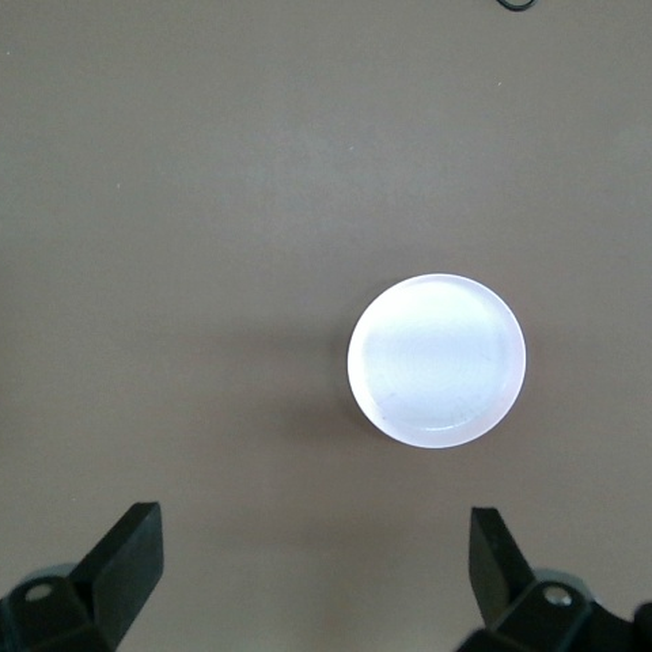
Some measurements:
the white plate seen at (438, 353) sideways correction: 10 cm to the right
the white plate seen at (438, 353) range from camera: 56 cm
